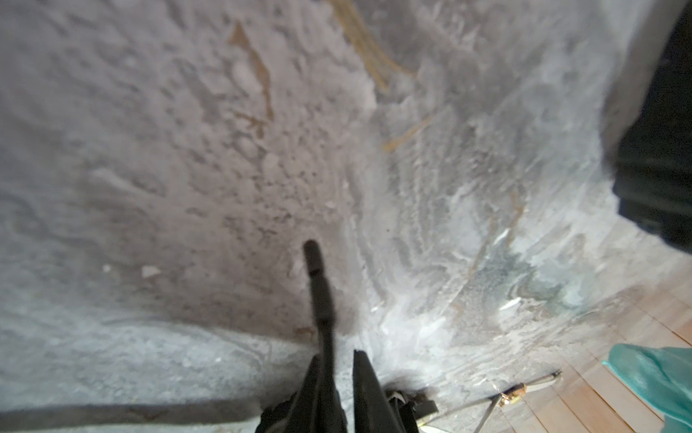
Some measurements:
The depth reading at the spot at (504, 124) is 6.5 cm.
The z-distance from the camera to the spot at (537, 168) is 7.8 cm.
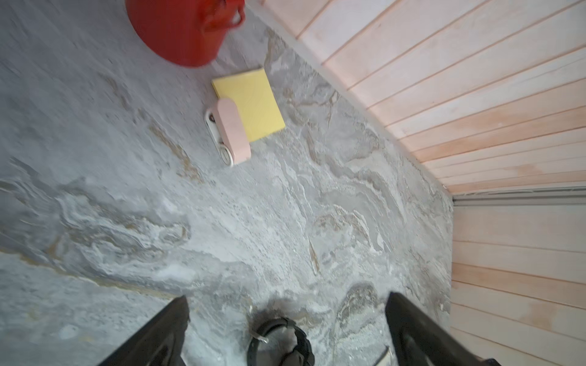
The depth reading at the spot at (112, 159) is 18.2 cm.
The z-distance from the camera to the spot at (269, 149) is 27.7 cm.
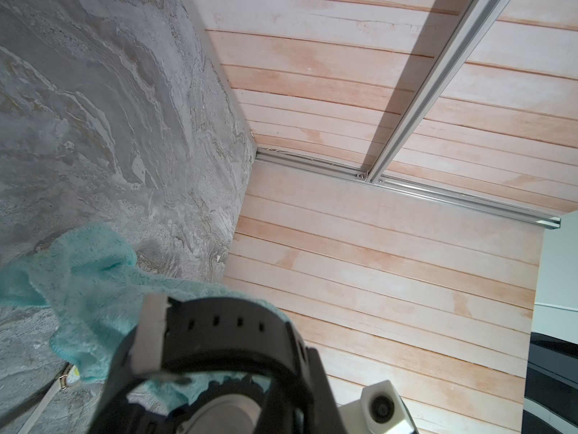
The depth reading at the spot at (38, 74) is 20.0 cm.
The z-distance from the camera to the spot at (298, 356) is 7.7 cm.
